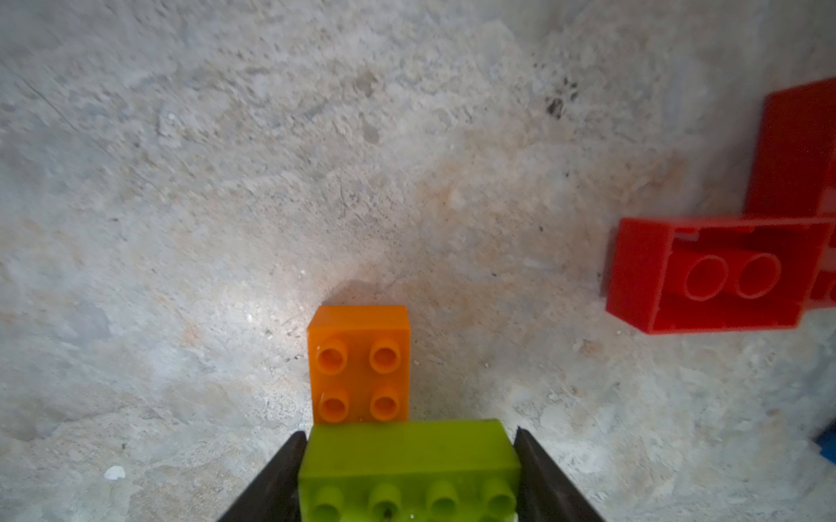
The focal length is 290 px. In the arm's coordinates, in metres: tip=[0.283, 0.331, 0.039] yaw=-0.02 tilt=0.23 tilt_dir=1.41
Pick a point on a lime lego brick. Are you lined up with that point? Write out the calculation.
Lime lego brick: at (406, 470)
Spot straight below the gripper: (407, 443)
Gap right in the picture: about 0.000 m
Gap up in the picture: about 0.008 m (measured in the arm's xy plane; from this camera angle, the point appears below the landing spot)
Picture right, in the arm's axes = (cos(yaw), sin(yaw)) = (cos(-0.02), sin(-0.02)) = (1.000, -0.020)
Picture up, in the arm's axes = (-sin(yaw), cos(yaw)) = (0.020, 1.000)
Move = gap right * picture right + gap up * picture up = 0.000 * (1.000, -0.020) + 0.008 * (0.020, 1.000) = (0.000, 0.008) m
Target = tip + move = (0.283, 0.331) + (0.000, 0.008) = (0.283, 0.339) m
Length of the move = sqrt(0.000^2 + 0.008^2) = 0.008 m
Lined up (within 0.02 m)? 0.008 < 0.02, so yes
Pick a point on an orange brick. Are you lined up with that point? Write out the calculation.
Orange brick: at (359, 362)
Spot straight below the gripper: (407, 443)
Gap right in the picture: about -0.015 m
Gap up in the picture: about 0.027 m
Picture right, in the arm's axes = (cos(yaw), sin(yaw)) = (cos(-0.02), sin(-0.02)) = (1.000, -0.020)
Picture up, in the arm's axes = (-sin(yaw), cos(yaw)) = (0.020, 1.000)
Move = gap right * picture right + gap up * picture up = -0.015 * (1.000, -0.020) + 0.027 * (0.020, 1.000) = (-0.014, 0.027) m
Target = tip + move = (0.283, 0.331) + (-0.014, 0.027) = (0.269, 0.358) m
Length of the move = sqrt((-0.014)^2 + 0.027^2) = 0.030 m
Lined up (within 0.02 m)? 0.030 >= 0.02, so no
